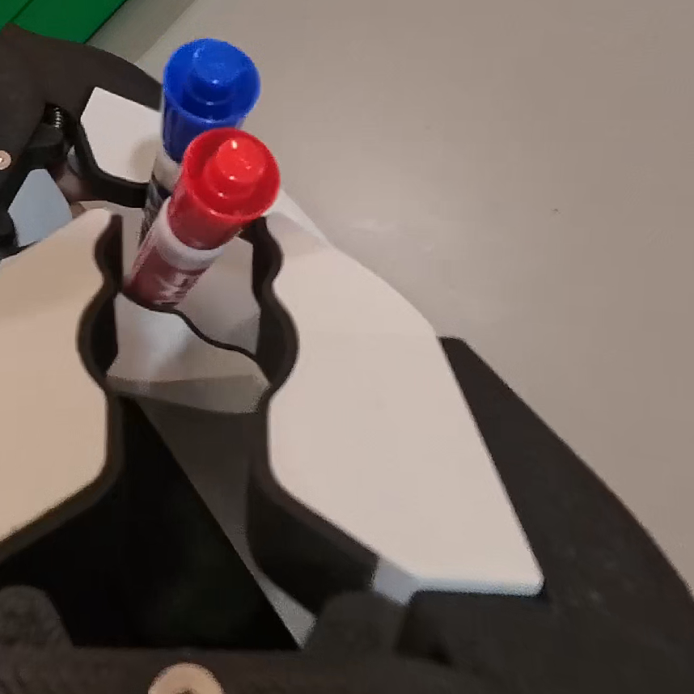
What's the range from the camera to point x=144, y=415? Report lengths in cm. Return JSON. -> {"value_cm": 24.6}
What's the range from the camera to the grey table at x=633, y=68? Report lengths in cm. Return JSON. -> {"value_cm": 23.6}
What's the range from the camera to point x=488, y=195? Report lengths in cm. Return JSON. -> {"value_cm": 23.4}
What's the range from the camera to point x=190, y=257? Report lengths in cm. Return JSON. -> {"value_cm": 13.6}
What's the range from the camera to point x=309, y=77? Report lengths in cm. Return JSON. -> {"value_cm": 30.3}
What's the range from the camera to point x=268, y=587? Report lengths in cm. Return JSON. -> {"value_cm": 19.8}
